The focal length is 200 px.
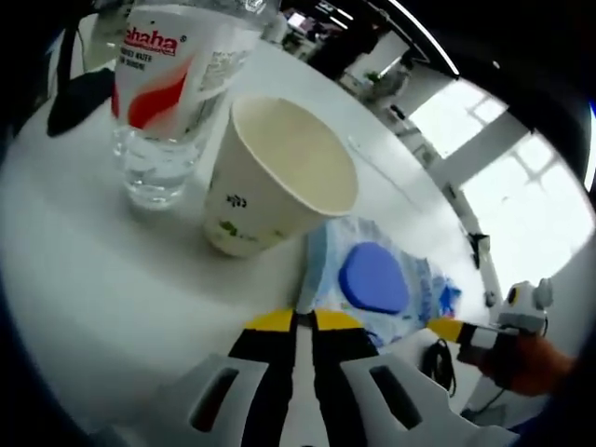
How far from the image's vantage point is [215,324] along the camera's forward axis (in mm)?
94

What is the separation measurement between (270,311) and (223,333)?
35 millimetres

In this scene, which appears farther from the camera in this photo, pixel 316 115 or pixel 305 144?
pixel 316 115

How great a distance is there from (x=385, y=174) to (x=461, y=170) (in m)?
3.060

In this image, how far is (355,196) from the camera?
0.085 metres

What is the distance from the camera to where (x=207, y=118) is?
2.71 inches

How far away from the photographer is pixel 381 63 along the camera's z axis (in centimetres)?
376.0

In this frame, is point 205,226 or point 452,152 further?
point 452,152

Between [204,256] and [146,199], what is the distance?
0.053 m

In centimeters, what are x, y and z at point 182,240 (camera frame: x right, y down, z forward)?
(-7.5, 1.1, 10.5)

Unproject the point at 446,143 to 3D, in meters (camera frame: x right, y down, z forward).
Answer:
(2.572, -1.433, 2.672)

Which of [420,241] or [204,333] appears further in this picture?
[420,241]

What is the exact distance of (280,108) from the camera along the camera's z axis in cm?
9.0

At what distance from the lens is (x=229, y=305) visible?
0.105m

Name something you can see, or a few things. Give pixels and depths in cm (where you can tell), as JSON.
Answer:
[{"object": "clear water bottle", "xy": [172, 84]}, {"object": "wipes pack", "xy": [372, 279], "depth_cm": 17.6}, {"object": "paper cup", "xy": [275, 177], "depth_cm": 5.7}]

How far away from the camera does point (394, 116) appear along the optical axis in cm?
281.4

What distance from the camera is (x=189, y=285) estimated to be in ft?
0.315

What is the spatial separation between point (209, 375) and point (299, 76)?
610 mm
